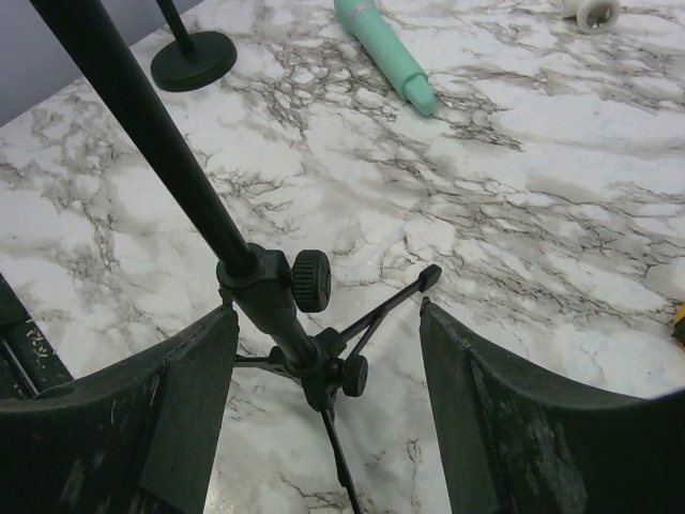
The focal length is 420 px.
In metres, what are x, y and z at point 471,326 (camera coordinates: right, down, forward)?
(0.085, 0.045, 0.283)

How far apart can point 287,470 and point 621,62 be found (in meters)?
0.468

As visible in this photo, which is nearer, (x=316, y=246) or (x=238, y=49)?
(x=316, y=246)

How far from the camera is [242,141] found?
43.1 centimetres

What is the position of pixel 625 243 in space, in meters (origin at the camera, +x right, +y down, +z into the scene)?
(0.200, -0.011, 0.298)

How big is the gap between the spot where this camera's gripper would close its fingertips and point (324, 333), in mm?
78

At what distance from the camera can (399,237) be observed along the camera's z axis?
1.091ft

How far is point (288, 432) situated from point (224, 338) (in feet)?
0.513

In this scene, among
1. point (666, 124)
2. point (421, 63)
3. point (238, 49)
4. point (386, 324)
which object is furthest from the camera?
point (238, 49)

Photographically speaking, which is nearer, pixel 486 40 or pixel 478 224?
pixel 478 224

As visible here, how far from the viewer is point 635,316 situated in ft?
0.880

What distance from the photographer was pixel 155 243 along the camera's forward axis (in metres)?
0.372

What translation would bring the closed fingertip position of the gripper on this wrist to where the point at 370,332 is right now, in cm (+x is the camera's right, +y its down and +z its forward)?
(2.2, 2.5, 11.0)

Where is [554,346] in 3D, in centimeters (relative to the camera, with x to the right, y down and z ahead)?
(13.4, 5.5, 26.6)

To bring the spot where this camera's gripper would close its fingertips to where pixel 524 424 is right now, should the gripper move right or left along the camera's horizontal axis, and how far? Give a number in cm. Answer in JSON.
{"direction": "right", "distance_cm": 3.4}

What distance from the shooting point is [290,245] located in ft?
1.135

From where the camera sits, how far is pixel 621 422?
0.044 m

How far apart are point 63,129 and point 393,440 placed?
0.518 metres

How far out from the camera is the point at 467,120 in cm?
39.5

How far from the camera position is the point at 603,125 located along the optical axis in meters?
0.364

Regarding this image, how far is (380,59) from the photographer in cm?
43.4

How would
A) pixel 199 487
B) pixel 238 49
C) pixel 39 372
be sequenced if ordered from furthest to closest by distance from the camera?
1. pixel 238 49
2. pixel 39 372
3. pixel 199 487

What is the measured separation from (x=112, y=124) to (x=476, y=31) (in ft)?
1.426

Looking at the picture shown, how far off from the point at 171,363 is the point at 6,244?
0.425m

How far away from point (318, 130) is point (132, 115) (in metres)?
0.349

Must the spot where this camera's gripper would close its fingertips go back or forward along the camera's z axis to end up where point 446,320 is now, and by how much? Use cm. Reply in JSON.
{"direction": "back", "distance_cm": 2.5}
